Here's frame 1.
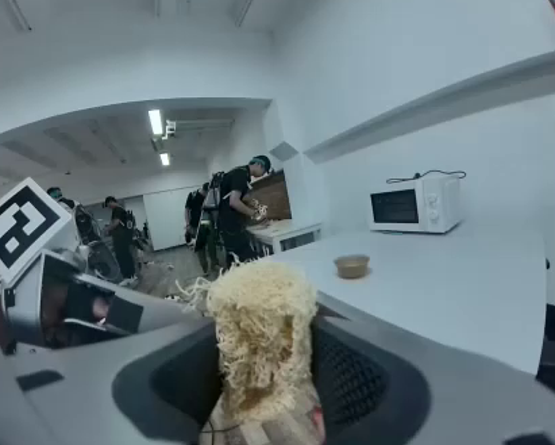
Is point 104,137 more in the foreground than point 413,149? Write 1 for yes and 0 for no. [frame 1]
0
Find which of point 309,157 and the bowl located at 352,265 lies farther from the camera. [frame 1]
point 309,157
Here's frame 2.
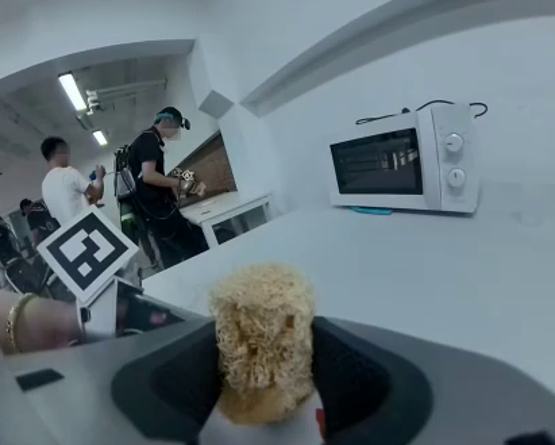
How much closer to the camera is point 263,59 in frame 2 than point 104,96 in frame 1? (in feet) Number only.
0.5
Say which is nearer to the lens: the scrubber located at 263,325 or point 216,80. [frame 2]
scrubber located at 263,325
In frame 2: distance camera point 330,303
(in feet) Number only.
1.0
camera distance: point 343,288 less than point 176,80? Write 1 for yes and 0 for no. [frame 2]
1
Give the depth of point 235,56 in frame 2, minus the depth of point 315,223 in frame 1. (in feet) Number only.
-2.0
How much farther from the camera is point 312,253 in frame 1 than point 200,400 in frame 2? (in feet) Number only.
2.8
